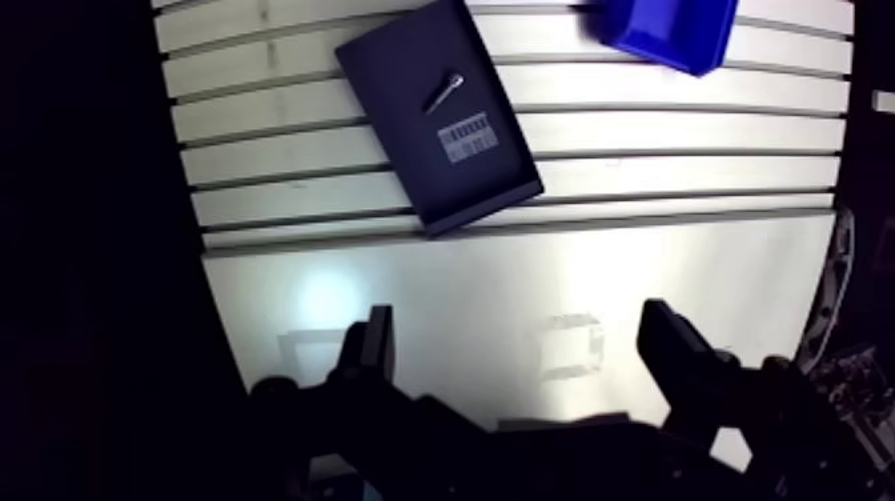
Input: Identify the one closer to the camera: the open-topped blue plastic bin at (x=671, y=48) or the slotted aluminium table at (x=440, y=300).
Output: The open-topped blue plastic bin is nearer the lens.
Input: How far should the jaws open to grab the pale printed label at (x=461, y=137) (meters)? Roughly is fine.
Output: That'd be about 0.04 m.
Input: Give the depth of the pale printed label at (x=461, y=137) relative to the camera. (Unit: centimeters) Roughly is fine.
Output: It's about 49 cm away.
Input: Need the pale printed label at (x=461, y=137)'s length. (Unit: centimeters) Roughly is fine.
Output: 5 cm.
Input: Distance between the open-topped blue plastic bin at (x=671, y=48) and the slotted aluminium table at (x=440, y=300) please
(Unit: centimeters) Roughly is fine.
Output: About 37 cm, straight-line.
